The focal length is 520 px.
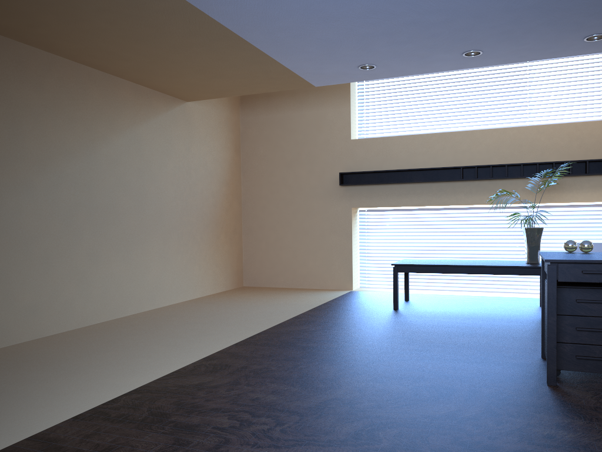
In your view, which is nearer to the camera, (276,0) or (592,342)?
(592,342)

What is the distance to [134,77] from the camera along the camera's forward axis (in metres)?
6.60

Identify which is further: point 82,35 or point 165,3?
point 82,35

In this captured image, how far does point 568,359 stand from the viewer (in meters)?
3.80

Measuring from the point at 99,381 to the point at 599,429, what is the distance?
3.35 m

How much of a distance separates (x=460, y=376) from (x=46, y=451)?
2.79 metres

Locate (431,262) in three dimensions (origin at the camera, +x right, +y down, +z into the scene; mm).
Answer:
(1762, 302, 7022)

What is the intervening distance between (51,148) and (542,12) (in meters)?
5.06

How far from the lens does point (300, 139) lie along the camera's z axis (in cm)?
907

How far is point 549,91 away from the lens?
25.9 ft

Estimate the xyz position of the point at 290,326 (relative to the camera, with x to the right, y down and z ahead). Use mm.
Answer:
(-122, 976, 5844)

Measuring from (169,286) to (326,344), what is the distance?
3.35m

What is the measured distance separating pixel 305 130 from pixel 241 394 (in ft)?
20.4

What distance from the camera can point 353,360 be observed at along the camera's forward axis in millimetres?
4405

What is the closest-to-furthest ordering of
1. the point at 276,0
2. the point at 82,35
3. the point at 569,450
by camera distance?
the point at 569,450, the point at 276,0, the point at 82,35

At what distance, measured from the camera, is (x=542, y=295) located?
14.3 feet

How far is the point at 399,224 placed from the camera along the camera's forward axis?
884cm

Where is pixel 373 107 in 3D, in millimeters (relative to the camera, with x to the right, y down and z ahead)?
(1235, -2256, 8934)

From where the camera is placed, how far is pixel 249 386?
3.74 metres

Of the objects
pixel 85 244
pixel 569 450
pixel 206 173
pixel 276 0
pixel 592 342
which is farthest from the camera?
pixel 206 173

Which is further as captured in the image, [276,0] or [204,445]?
[276,0]

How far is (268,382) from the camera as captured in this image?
383 centimetres

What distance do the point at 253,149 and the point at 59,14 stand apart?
503 cm
